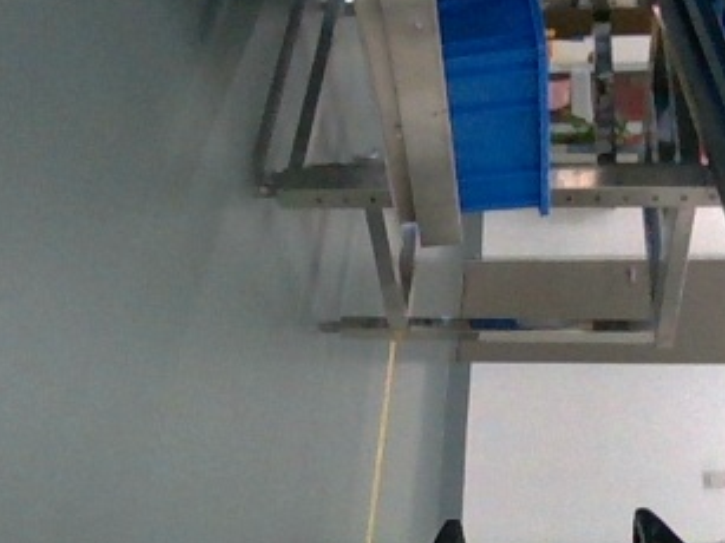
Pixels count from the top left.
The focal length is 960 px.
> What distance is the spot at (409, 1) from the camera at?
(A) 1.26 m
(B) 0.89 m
A
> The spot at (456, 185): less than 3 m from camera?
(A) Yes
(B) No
A
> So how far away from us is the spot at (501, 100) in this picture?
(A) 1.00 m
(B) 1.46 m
B
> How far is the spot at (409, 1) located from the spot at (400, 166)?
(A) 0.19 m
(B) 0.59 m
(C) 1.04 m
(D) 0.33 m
D
